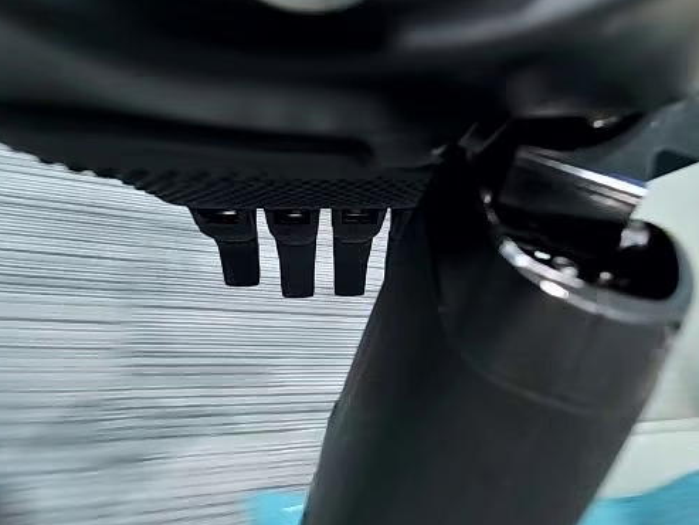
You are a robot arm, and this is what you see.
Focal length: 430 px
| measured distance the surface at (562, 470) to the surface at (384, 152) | 55 millimetres. |
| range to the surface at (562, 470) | 66 millimetres. |
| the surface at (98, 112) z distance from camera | 57 millimetres. |
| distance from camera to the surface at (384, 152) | 66 millimetres. |
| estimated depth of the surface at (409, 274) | 74 millimetres. |
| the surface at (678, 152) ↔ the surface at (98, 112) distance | 83 millimetres. |
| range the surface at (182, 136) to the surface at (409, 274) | 42 millimetres. |
